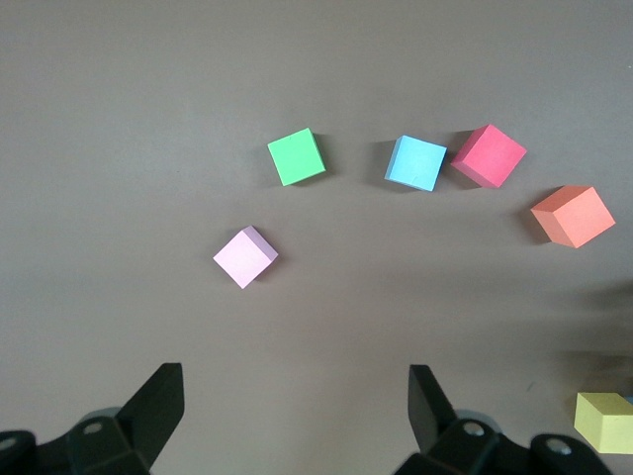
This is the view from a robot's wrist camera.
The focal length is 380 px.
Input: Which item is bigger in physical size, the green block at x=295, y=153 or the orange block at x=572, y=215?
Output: the orange block
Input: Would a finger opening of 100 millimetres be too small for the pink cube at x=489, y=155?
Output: no
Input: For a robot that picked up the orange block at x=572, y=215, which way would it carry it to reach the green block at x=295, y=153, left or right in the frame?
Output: left
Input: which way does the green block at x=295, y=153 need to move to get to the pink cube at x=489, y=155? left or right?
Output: right
